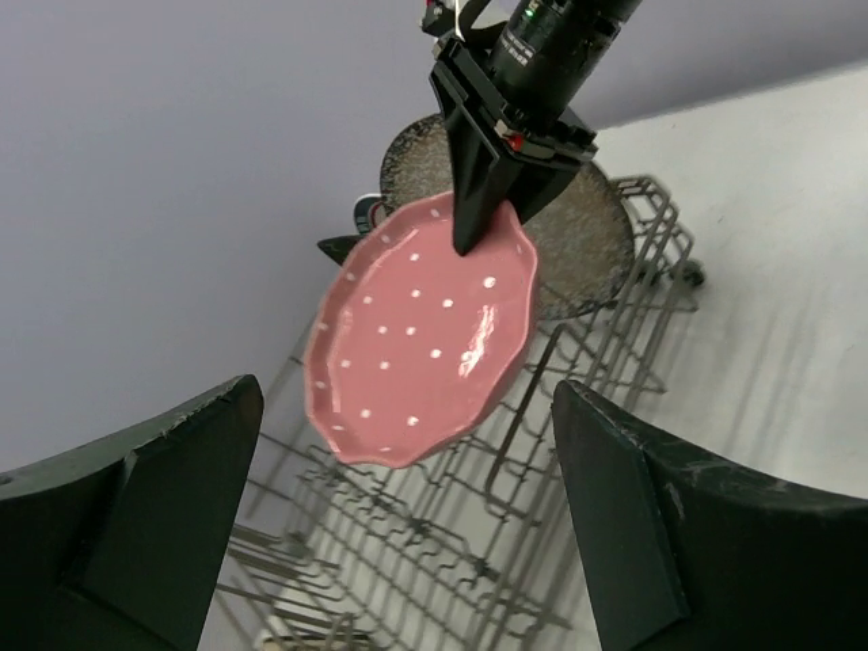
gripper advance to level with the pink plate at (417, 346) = 13.5 cm
